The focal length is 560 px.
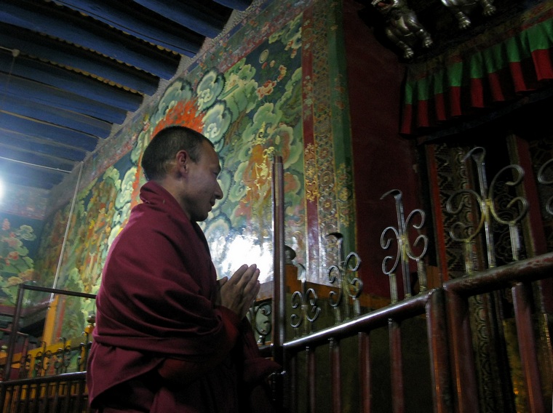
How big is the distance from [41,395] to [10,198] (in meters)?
4.56

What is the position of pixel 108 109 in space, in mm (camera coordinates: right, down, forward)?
(-2080, -1205, 6914)

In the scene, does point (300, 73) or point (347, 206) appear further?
point (300, 73)

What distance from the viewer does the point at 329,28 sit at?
4086 mm

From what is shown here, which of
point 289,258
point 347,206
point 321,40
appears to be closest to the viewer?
point 289,258

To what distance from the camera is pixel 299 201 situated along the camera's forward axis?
146 inches

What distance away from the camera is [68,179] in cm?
825

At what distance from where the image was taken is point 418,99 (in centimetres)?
397

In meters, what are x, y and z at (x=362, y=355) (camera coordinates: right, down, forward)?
(0.23, 0.40, 1.51)

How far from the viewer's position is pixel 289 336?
2482 mm

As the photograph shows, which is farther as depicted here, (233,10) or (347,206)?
(233,10)

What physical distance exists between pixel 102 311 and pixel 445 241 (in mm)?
2697

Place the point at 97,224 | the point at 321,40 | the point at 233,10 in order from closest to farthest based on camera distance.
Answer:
the point at 321,40 < the point at 233,10 < the point at 97,224

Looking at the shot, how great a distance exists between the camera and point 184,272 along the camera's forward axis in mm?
1410

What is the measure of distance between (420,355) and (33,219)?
711 cm

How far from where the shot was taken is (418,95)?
13.1ft

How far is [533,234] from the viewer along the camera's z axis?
331 centimetres

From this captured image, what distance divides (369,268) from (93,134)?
203 inches

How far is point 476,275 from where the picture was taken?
4.08ft

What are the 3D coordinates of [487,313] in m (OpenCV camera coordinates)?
(1.25, 0.63, 3.31)

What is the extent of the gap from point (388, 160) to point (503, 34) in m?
1.10

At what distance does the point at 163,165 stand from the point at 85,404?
258 centimetres

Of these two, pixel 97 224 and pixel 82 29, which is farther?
pixel 97 224
